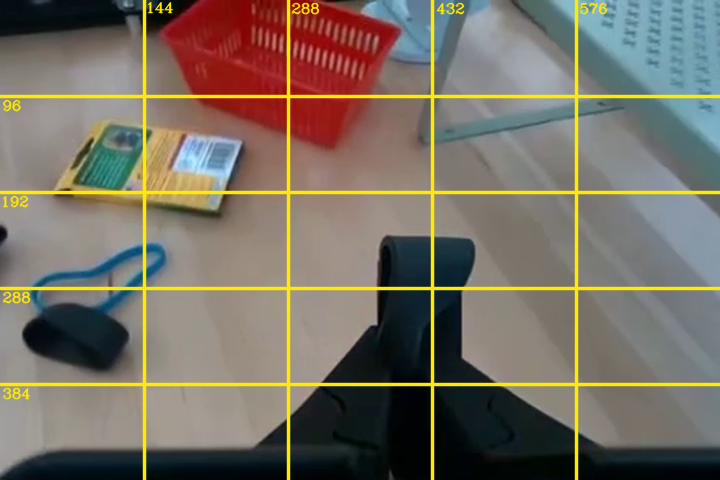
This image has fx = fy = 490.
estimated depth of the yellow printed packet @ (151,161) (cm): 33.0
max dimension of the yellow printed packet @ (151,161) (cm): 10.7
